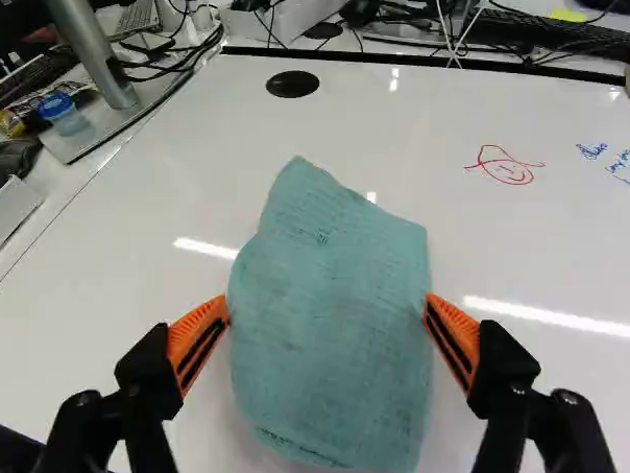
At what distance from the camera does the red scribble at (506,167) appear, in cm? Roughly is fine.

29

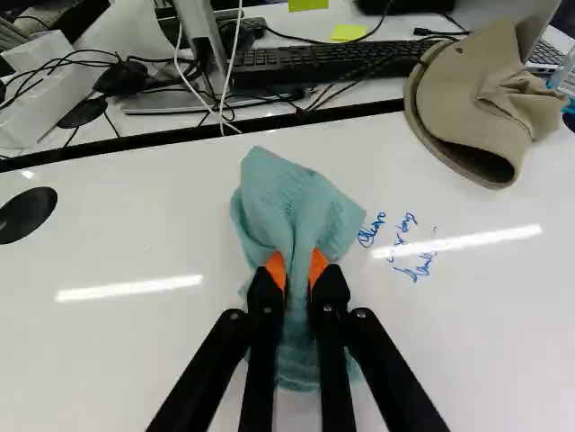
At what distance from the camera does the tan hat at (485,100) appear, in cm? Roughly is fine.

29

